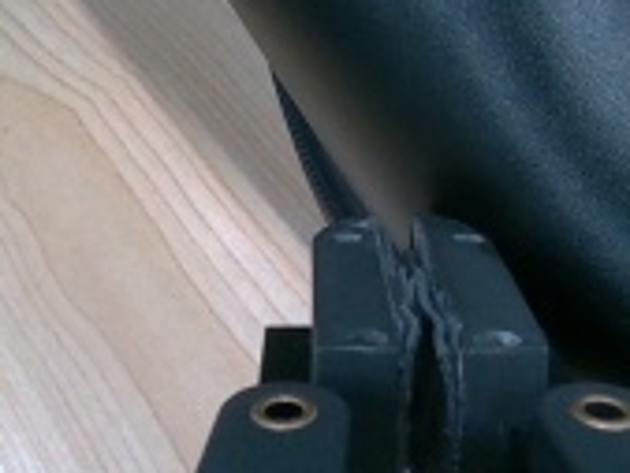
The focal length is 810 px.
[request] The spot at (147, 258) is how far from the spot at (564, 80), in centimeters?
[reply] Around 9.8 cm.
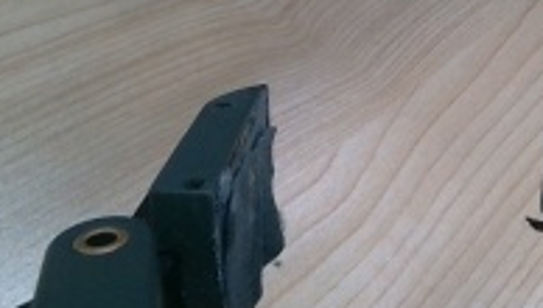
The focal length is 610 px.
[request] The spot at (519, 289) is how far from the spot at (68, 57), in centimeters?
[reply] Around 15.4 cm.
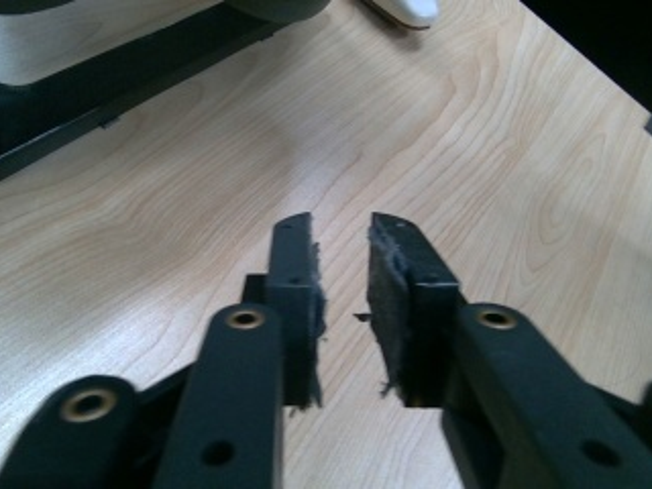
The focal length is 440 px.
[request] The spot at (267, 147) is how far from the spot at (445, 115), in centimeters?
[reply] Around 15.1 cm.
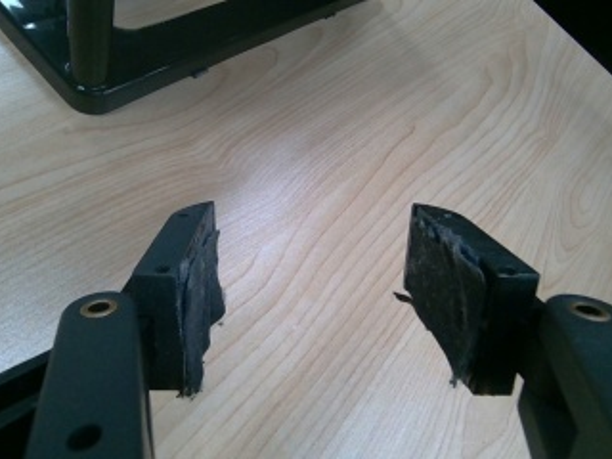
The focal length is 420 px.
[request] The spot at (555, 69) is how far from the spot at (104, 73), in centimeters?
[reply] Around 42.9 cm.
